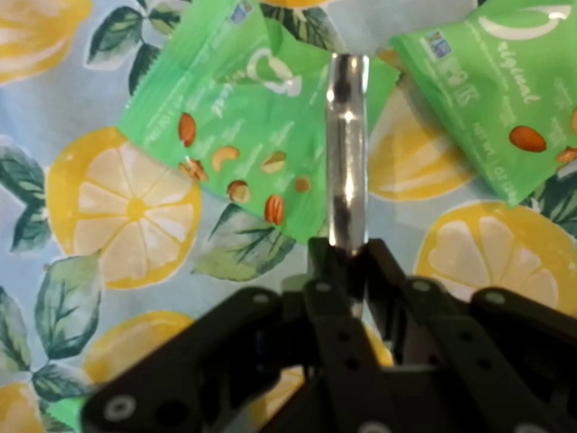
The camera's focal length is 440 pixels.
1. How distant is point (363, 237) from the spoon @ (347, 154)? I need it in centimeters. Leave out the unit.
3.1
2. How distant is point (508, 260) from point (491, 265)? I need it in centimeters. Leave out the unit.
0.7
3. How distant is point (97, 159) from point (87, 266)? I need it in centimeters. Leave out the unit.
5.3
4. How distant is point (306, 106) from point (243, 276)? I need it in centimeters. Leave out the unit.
8.5
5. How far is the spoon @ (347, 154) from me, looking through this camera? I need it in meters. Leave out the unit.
0.157
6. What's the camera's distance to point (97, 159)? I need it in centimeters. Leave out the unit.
20.7
